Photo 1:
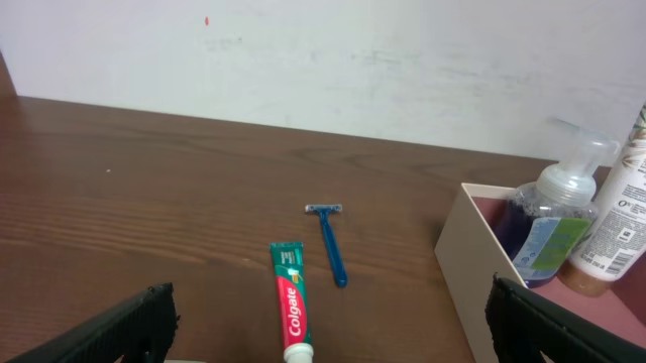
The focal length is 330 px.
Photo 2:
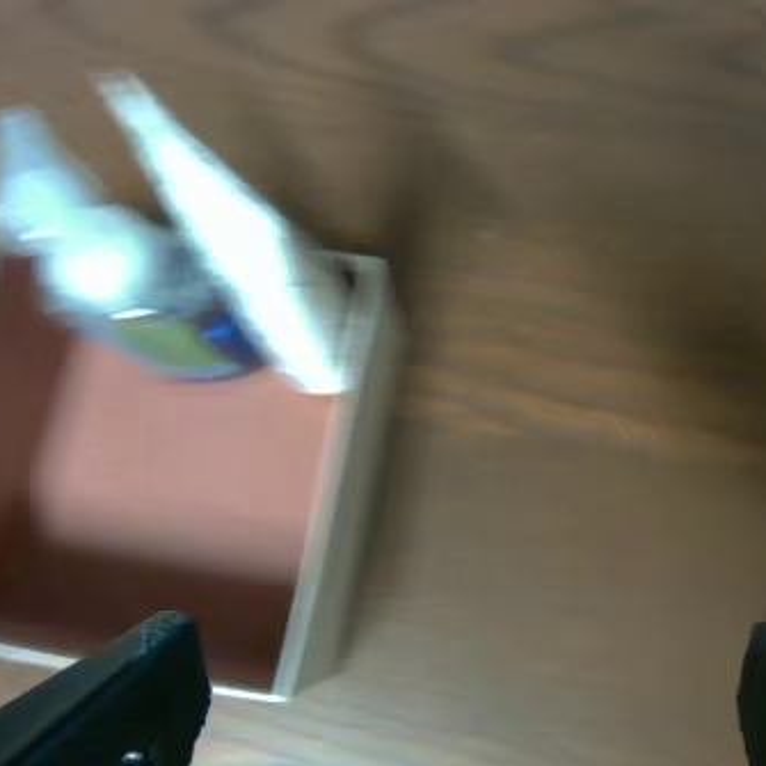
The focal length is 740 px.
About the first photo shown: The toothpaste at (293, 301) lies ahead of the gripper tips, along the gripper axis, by 5 inches.
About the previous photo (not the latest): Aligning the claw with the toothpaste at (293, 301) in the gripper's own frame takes 1 inch left and 5 inches down.
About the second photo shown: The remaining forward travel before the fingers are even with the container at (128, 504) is 11 inches.
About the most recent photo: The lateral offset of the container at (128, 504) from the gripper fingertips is 7 inches left.
